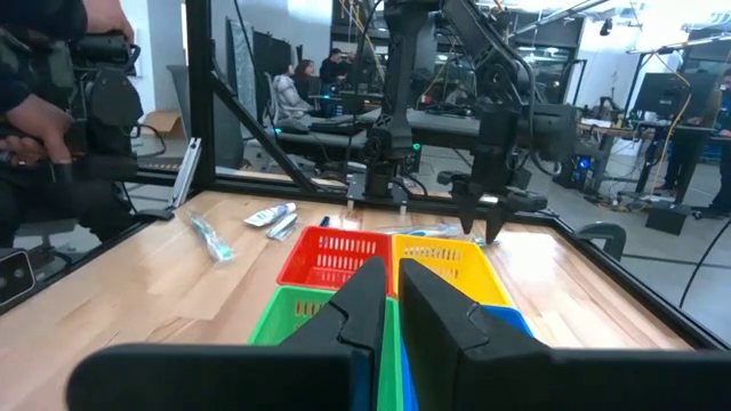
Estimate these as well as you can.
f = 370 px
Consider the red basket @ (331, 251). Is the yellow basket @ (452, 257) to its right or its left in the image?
right
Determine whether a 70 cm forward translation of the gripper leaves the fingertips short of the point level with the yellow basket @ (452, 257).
no
